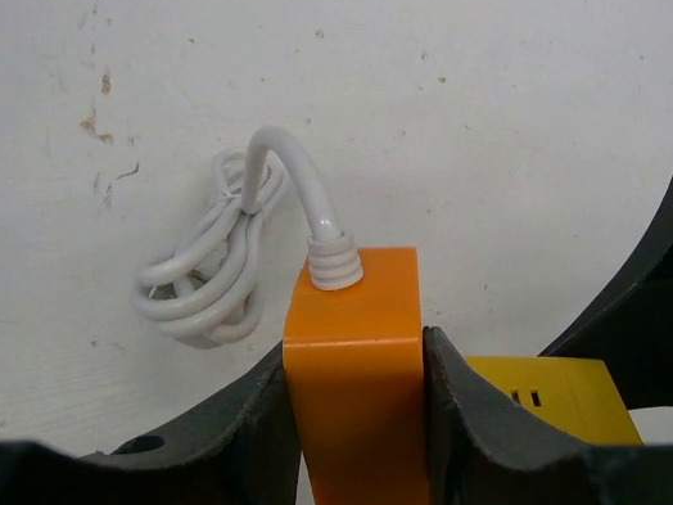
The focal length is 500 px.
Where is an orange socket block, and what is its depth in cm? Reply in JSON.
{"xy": [352, 345], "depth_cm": 10.8}
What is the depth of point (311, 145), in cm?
36.6
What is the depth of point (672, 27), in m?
0.558
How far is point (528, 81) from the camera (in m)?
0.458
